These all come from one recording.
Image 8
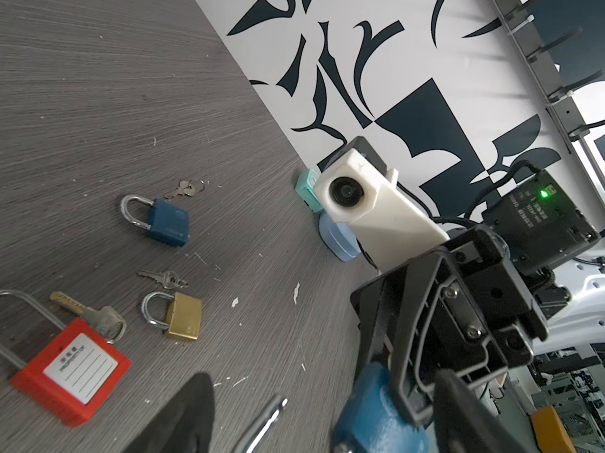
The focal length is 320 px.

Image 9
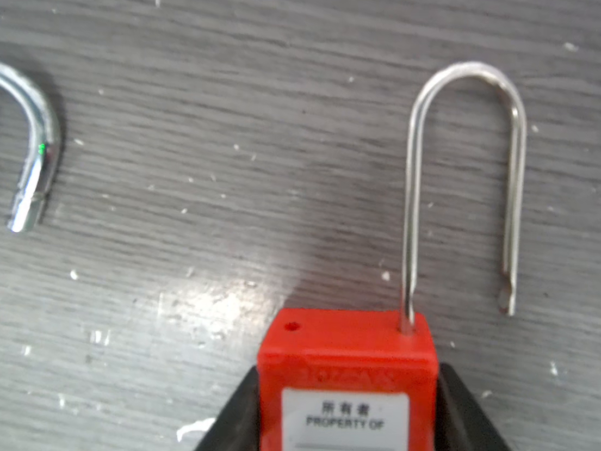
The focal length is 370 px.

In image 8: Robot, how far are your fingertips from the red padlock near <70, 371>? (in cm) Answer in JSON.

{"value_cm": 18.0}

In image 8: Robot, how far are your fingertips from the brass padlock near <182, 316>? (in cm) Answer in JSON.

{"value_cm": 21.9}

